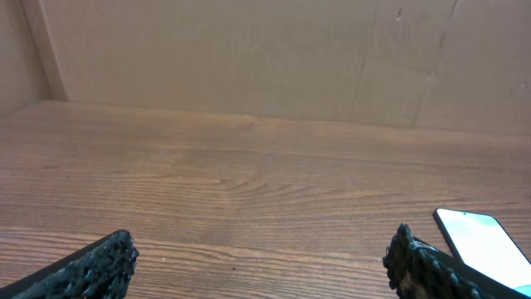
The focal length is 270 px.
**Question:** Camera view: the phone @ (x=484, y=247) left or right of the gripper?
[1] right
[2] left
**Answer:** 1

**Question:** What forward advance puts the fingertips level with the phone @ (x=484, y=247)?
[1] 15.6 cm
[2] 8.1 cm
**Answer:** 1

